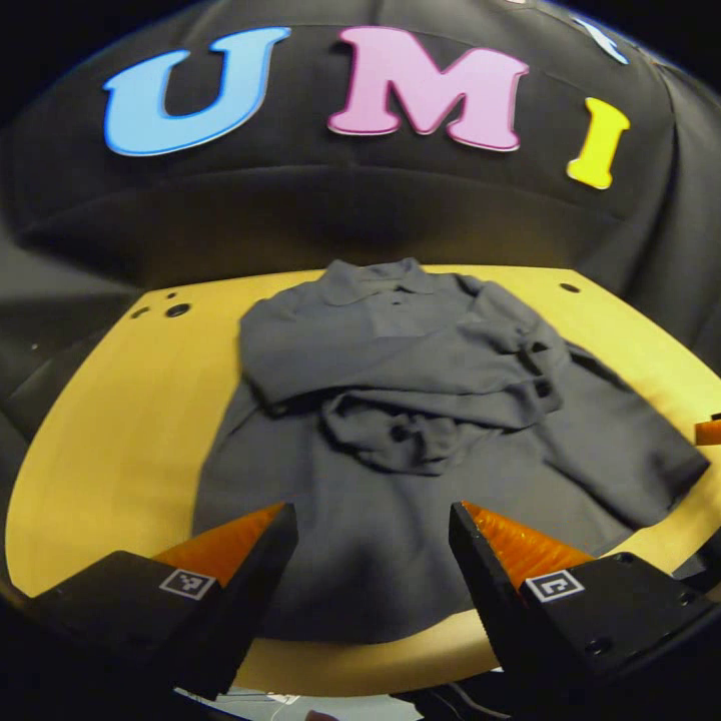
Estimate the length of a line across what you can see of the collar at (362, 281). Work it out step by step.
Physical size ≈ 20.0 cm
Opposite edges: (320, 283), (432, 279)
Size in pixels = √((432 − 320)² + (283 − 279)²) = 112 px
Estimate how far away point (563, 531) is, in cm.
18.9
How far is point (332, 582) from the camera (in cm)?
16.7
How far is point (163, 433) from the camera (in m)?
0.281
